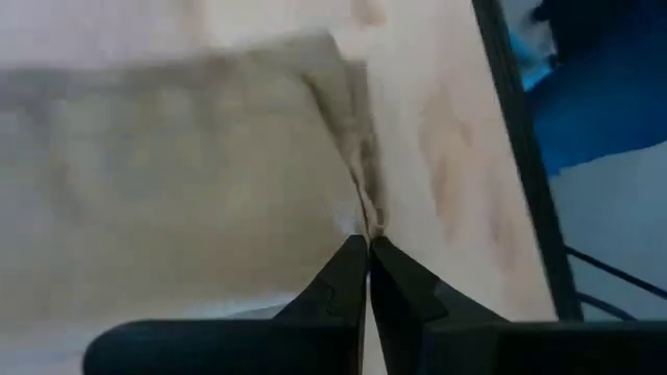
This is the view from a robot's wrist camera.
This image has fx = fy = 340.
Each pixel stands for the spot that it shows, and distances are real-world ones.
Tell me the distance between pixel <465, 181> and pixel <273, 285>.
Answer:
The distance of pixel <465, 181> from pixel <273, 285> is about 0.121 m.
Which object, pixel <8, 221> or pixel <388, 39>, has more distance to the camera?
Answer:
In this photo, of pixel <8, 221> and pixel <388, 39>, the more distant one is pixel <388, 39>.
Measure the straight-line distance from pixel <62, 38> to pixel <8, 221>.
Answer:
The Euclidean distance from pixel <62, 38> to pixel <8, 221> measures 0.081 m.
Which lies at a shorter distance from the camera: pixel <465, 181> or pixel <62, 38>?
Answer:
Of pixel <465, 181> and pixel <62, 38>, the shallower in depth is pixel <62, 38>.
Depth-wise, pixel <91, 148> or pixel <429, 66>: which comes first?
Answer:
In the depth comparison of pixel <91, 148> and pixel <429, 66>, the closer one is pixel <91, 148>.
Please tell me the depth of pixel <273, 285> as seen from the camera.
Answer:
Judging by eye, pixel <273, 285> is 0.159 m from the camera.
